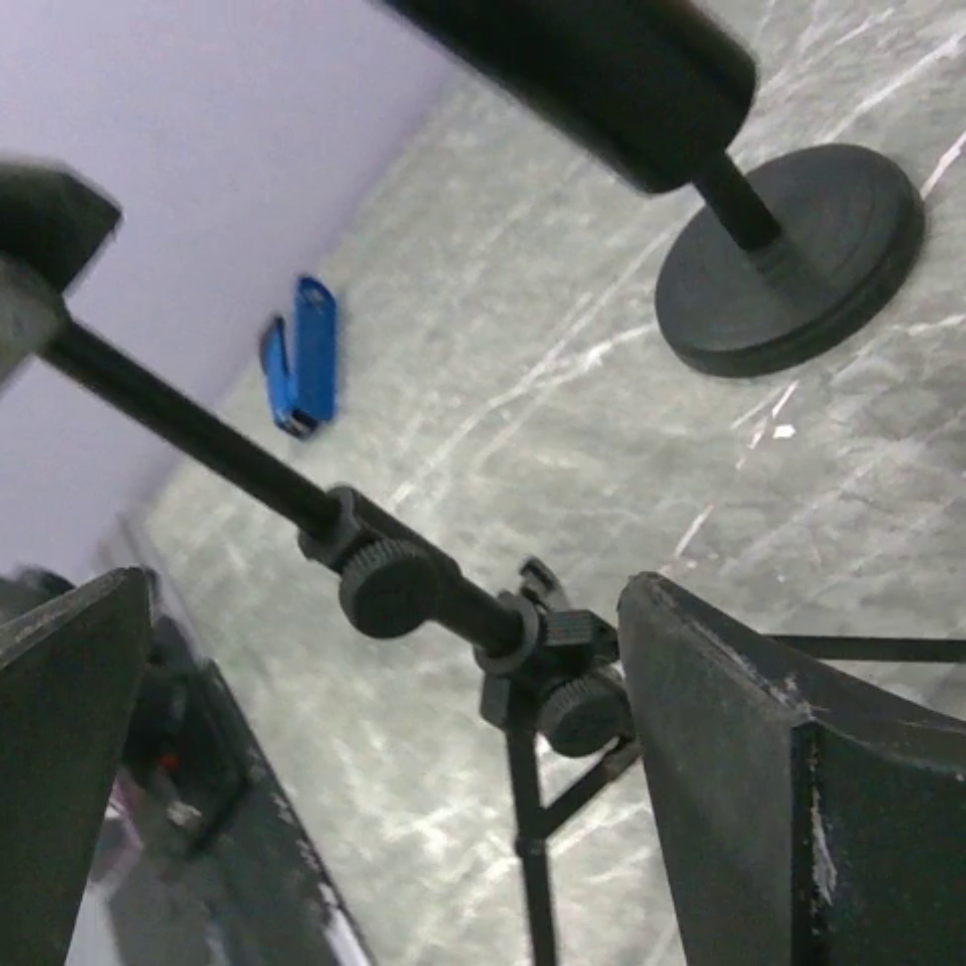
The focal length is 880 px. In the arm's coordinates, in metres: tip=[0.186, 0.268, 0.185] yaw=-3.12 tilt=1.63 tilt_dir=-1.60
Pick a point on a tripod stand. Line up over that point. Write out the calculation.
Tripod stand: pixel (548, 653)
Spot straight below the gripper: (844, 869)
Gap right in the image ≈ -0.026 m
Gap up in the image ≈ 0.039 m
Image right, in the arm's axes = (cos(yaw), sin(yaw)) = (cos(-3.12), sin(-3.12)) = (-1.000, -0.022)
Image up, in the arm's axes = (-sin(yaw), cos(yaw)) = (0.022, -1.000)
Move = gap right × image right + gap up × image up = -0.026 × (-1.000, -0.022) + 0.039 × (0.022, -1.000) = (0.027, -0.038) m
Goal = tip + move = (0.186, 0.268) + (0.027, -0.038) = (0.213, 0.230) m
Length of the move = √(0.027² + (-0.038)²) = 0.047 m
Lined up already (within 0.02 m)? 0.047 ≥ 0.02, so no
